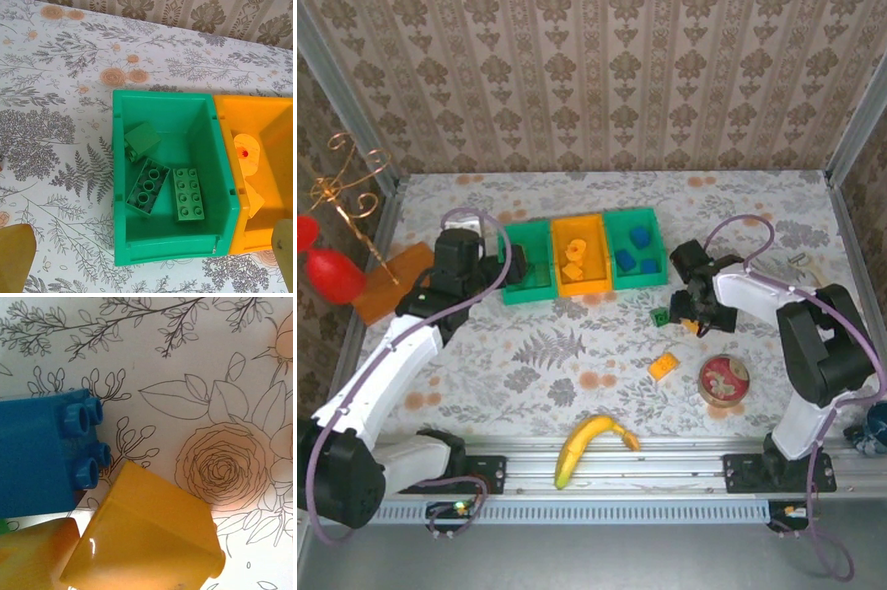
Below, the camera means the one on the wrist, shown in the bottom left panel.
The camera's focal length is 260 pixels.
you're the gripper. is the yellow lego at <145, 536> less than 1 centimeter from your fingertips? no
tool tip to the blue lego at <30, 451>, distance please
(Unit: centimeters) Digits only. 5.8
